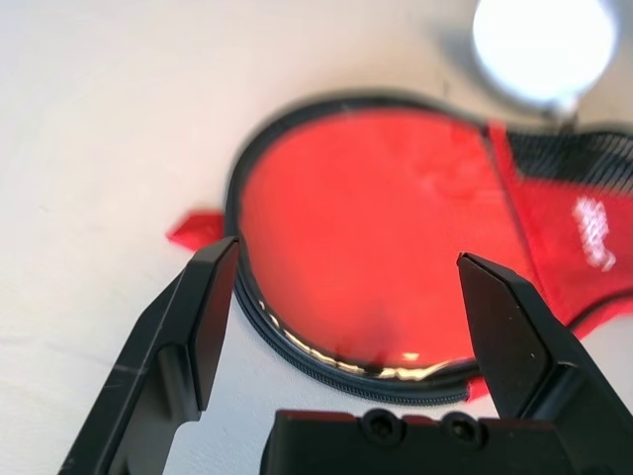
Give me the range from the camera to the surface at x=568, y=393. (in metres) 0.078 metres
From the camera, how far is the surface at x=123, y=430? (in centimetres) 6.1 centimetres
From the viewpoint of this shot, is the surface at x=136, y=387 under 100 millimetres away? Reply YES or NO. YES
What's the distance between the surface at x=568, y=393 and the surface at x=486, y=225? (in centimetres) 17.3 centimetres
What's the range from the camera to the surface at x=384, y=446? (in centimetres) 5.8 centimetres
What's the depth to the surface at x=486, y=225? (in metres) 0.238 metres
